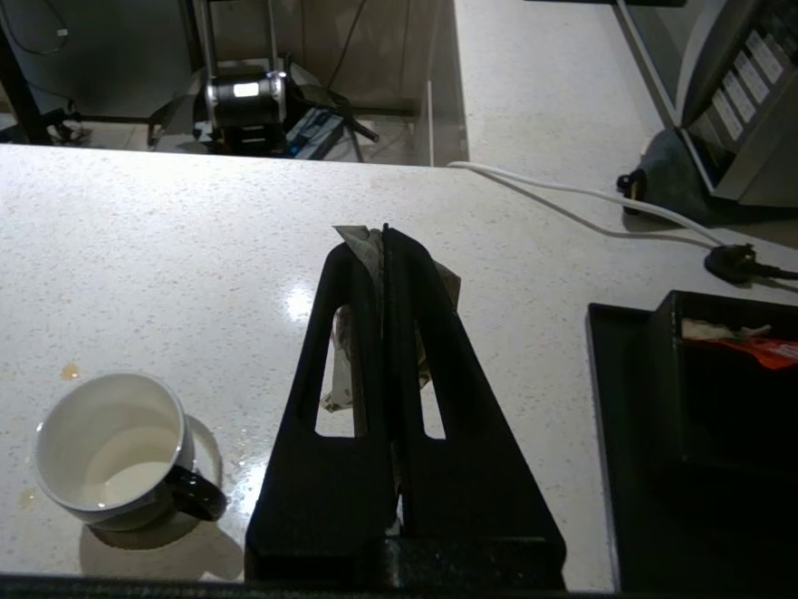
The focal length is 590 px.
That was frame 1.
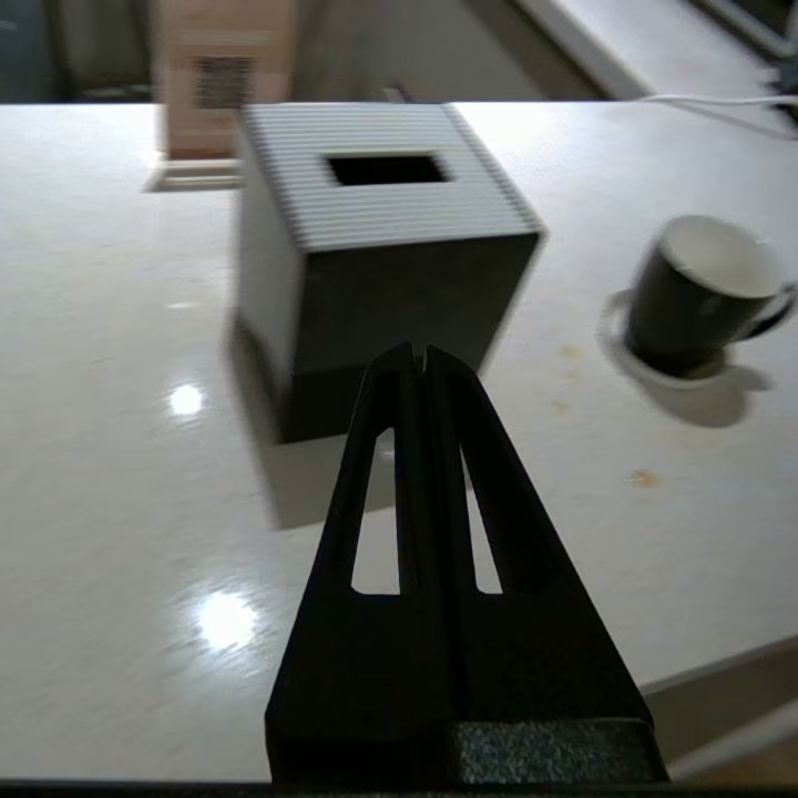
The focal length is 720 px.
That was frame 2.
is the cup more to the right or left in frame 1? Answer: left
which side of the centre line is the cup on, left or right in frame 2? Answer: right
